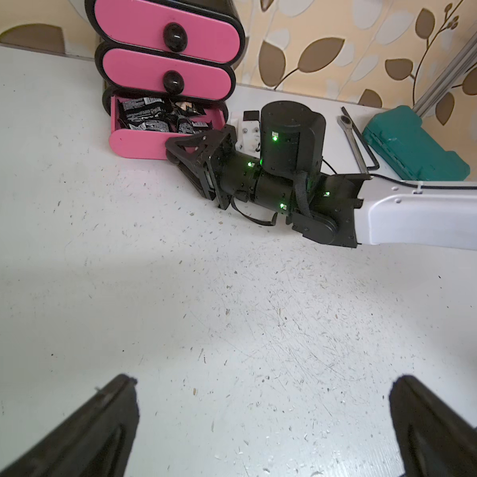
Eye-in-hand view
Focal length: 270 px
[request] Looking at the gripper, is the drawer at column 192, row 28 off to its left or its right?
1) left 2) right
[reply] 1
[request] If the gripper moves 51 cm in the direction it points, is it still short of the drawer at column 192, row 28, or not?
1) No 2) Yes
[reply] 1
